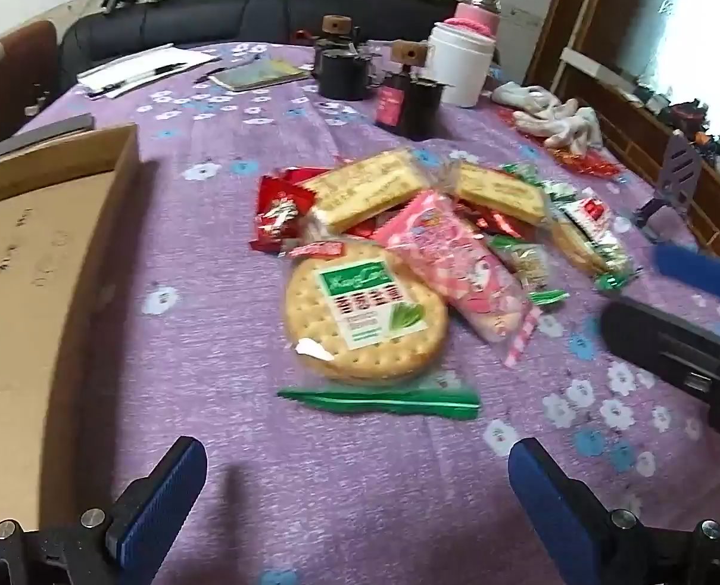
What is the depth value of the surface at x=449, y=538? About 11.4 cm
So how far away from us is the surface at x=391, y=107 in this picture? About 30.4 cm
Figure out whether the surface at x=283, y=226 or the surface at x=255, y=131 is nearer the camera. The surface at x=283, y=226
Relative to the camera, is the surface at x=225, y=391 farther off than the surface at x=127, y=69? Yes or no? No
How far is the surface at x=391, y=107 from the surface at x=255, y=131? About 12.3 cm
